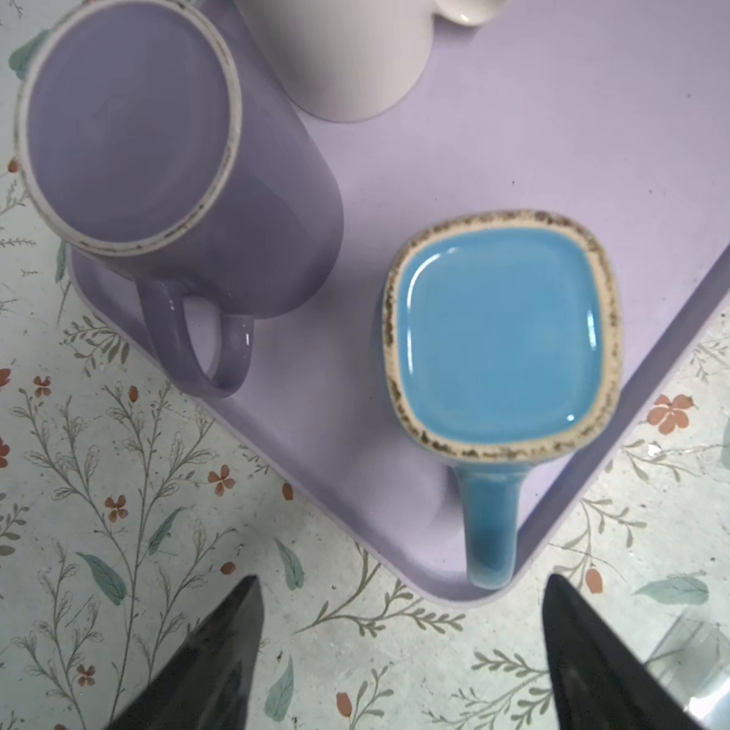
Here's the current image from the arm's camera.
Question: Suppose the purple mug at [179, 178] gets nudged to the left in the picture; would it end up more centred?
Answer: no

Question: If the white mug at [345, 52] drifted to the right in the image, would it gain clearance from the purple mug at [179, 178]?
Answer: yes

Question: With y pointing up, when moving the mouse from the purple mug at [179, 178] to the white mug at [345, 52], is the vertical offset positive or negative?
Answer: positive

